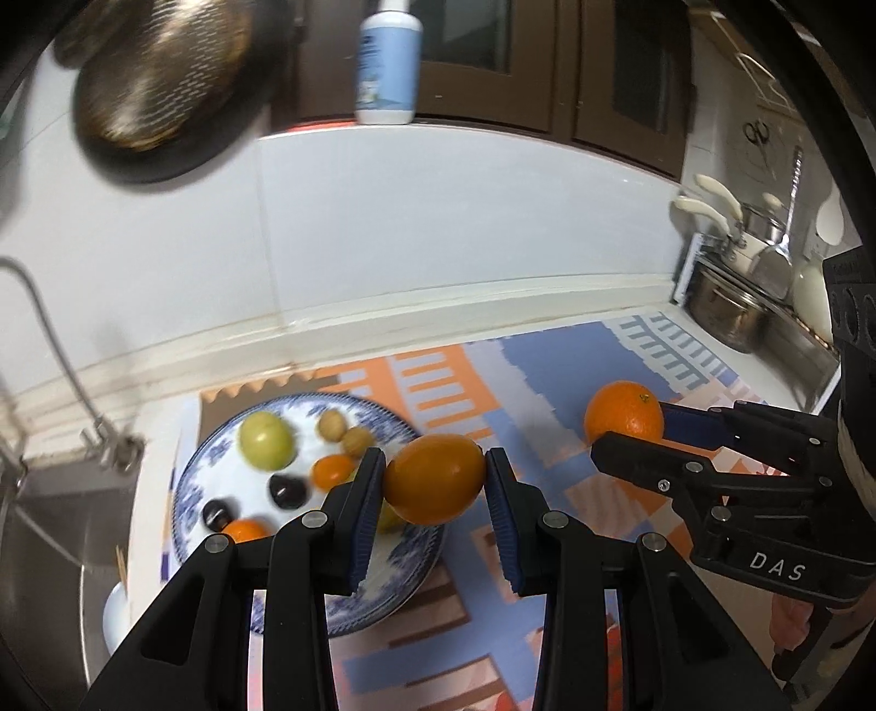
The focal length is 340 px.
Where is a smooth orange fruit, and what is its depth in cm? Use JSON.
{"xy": [433, 479], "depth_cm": 10.2}
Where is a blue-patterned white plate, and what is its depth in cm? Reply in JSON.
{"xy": [217, 472], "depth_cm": 22.9}
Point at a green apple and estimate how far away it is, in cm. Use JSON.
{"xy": [266, 440], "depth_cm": 22.7}
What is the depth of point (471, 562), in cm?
20.0
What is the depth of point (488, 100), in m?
0.315
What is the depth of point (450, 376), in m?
0.352
